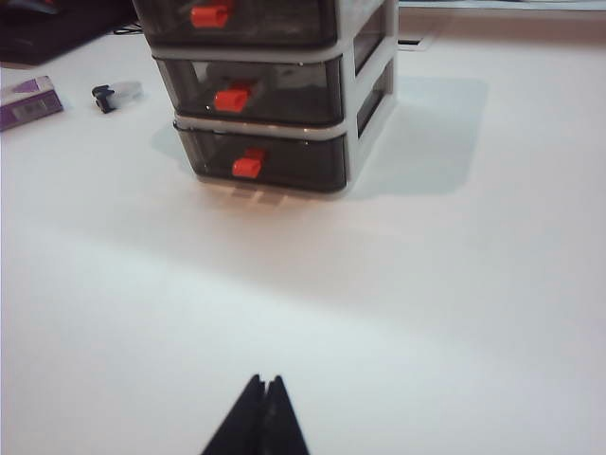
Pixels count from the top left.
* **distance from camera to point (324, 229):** 0.28 m
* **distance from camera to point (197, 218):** 0.31 m
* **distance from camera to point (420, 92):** 0.41 m
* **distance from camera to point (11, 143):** 0.44 m
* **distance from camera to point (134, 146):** 0.40 m
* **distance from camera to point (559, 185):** 0.29 m
